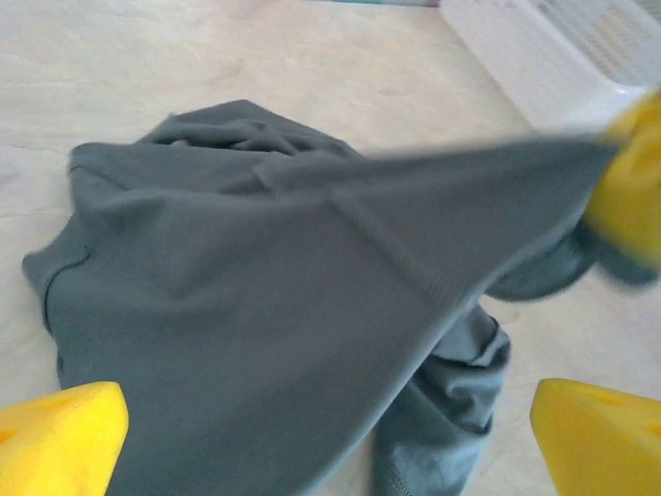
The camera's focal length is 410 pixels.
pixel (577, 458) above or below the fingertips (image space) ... below
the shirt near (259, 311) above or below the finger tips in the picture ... above
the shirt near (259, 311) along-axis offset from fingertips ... 7.3cm
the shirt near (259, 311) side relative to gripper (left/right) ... left
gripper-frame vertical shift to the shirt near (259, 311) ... down: 2.5cm
